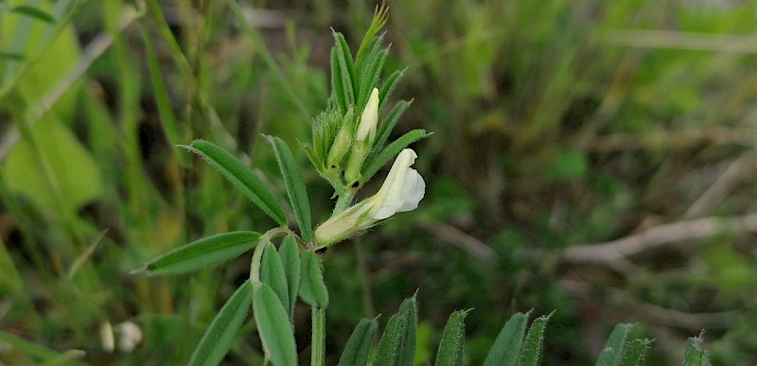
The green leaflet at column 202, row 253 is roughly 0.2 inches across.
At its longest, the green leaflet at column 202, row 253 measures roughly 0.9 inches.
